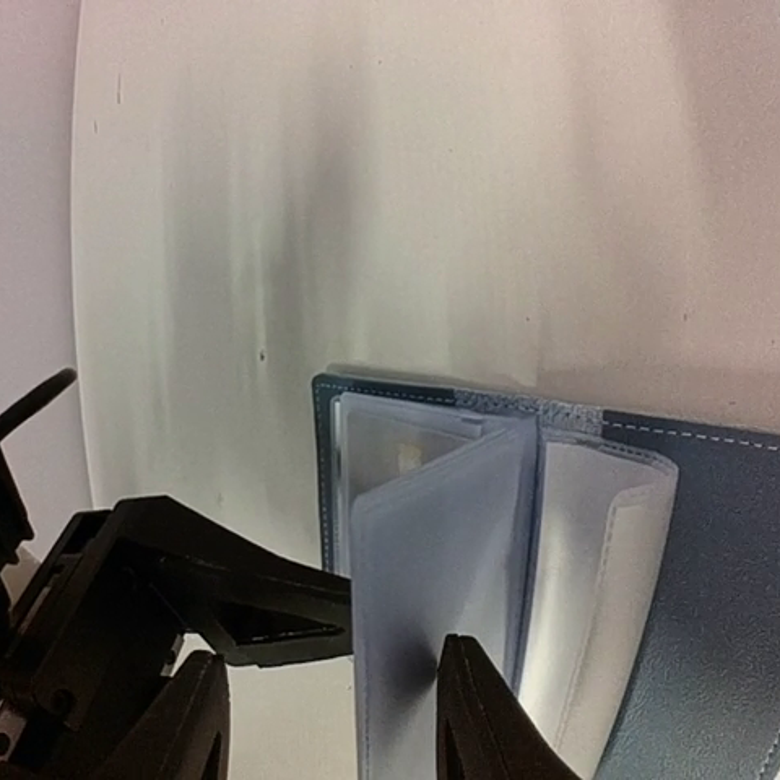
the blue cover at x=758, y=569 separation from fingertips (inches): 3.5
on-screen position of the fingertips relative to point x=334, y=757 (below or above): above
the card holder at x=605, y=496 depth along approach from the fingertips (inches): 1.1
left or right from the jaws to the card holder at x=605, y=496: right
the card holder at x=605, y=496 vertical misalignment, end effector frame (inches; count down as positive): -0.7
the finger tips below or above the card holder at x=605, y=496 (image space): below
